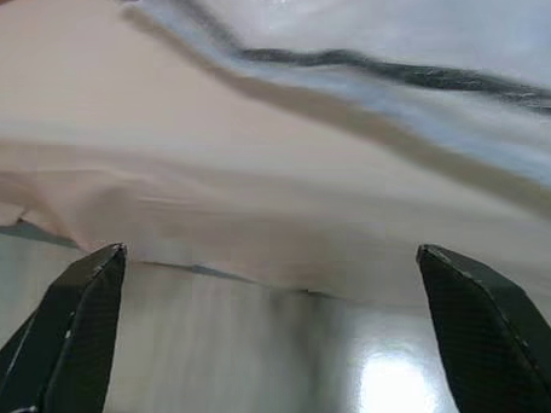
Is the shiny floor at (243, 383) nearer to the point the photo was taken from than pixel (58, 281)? no
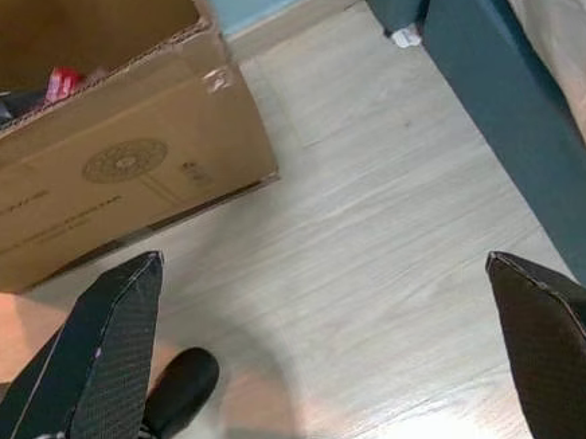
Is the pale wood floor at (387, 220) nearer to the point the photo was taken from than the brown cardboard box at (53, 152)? no
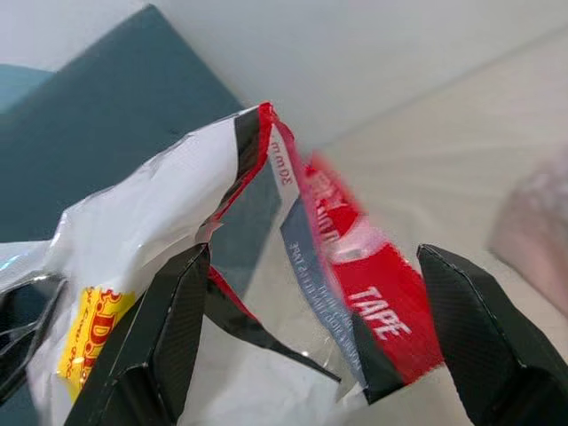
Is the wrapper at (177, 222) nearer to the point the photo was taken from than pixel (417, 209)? yes
